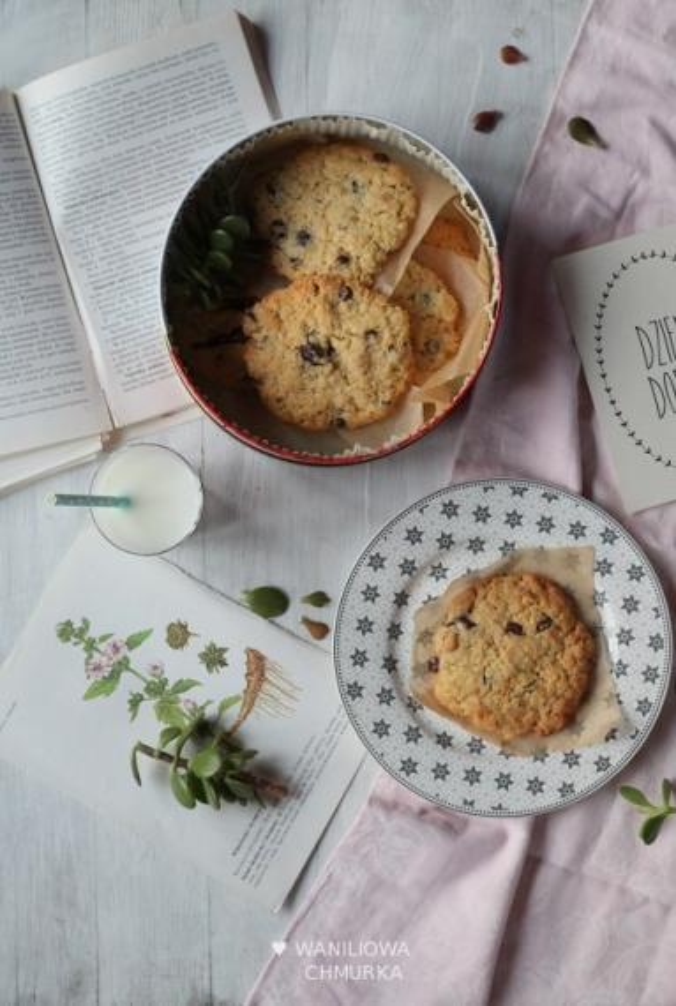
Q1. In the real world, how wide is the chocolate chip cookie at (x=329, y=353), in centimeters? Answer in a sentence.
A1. The estimated width of the chocolate chip cookie at (x=329, y=353) is 9.6 centimeters.

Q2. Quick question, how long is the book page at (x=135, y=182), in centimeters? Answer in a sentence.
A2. The true length of the book page at (x=135, y=182), not its pixel size, is 22.6 centimeters.

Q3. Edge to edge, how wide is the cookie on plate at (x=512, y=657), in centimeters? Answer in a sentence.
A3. The cookie on plate at (x=512, y=657) is approximately 9.2 centimeters in width.

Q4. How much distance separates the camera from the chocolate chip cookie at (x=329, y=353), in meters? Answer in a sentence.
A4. Seen from the camera, the chocolate chip cookie at (x=329, y=353) lies at a depth of 1.012 meters.

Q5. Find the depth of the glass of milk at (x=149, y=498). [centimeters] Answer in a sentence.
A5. The distance from the camera to the glass of milk at (x=149, y=498) is 105.3 centimeters.

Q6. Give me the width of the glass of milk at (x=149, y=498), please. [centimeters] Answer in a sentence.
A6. The glass of milk at (x=149, y=498) measures 6.6 centimeters across.

